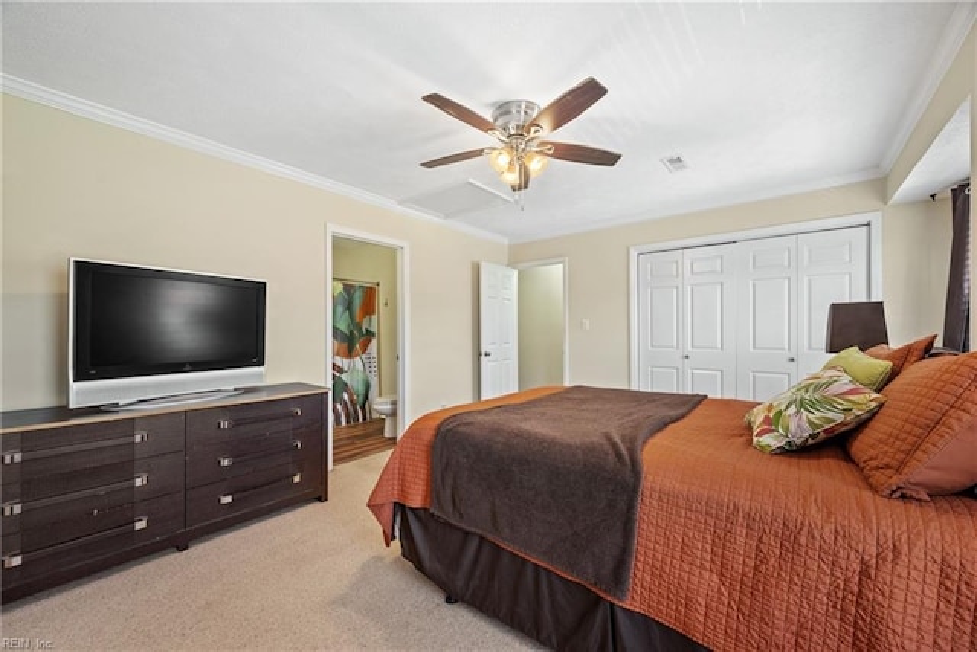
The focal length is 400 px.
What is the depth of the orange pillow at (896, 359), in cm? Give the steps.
Edge pixels: (865, 352), (936, 335)
Real span ≈ 26.4 cm
Span in pixels = sqrt((936 - 865)^2 + (352 - 335)^2) = 73 px
Distance from the camera = focal length * real span / span in pixels = 400 * 26.4 / 73 = 144.7 cm
